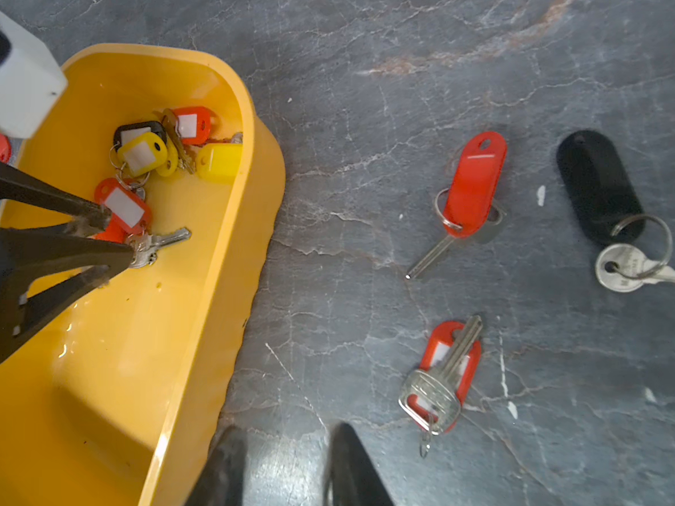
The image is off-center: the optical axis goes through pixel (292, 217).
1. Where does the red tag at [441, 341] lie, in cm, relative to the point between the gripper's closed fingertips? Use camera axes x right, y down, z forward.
(7.2, 0.5, 8.5)
